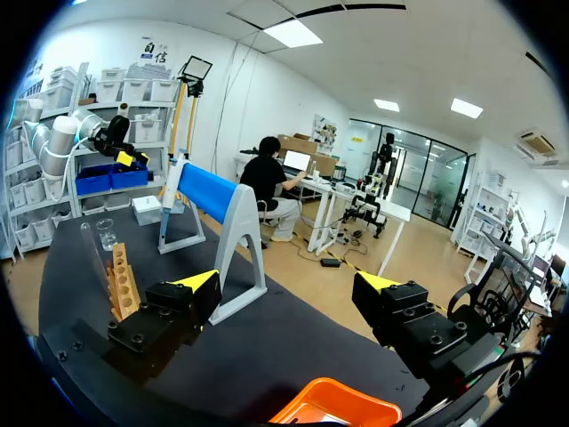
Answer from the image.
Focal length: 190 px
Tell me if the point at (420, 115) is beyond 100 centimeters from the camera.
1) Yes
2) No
1

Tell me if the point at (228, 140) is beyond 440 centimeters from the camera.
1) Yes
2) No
2

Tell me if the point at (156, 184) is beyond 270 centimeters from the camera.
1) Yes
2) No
2

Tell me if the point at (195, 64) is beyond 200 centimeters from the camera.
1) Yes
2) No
2

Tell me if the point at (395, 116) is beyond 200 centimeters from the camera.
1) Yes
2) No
1

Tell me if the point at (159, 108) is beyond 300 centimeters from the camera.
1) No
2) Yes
1

